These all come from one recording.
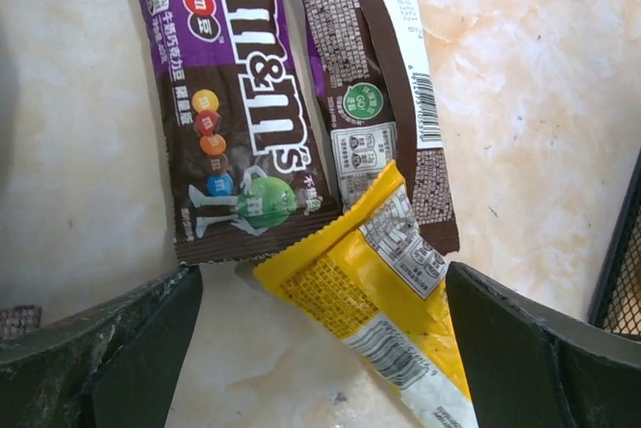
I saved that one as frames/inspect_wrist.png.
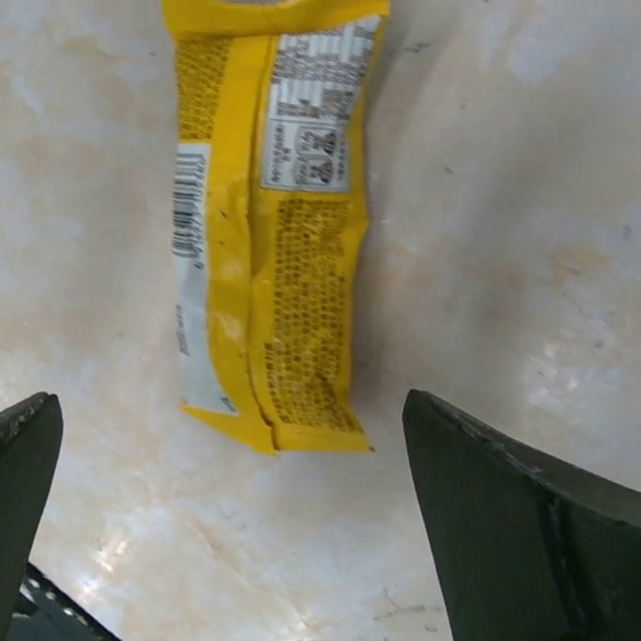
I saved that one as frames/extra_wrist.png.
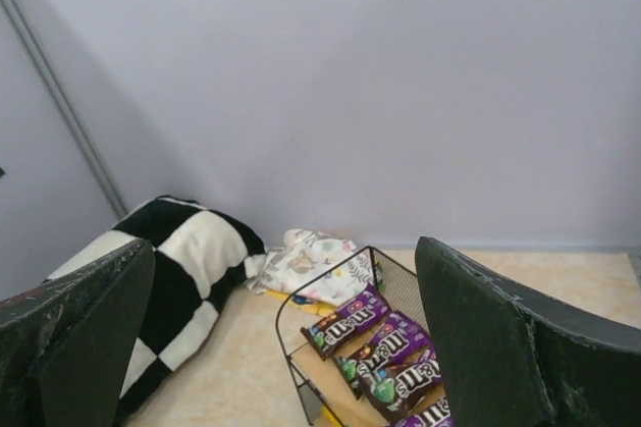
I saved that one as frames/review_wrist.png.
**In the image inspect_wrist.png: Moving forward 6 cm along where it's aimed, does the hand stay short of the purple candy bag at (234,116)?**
no

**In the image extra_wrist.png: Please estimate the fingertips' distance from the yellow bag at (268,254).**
4.0 cm

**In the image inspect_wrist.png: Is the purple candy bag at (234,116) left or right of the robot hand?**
left

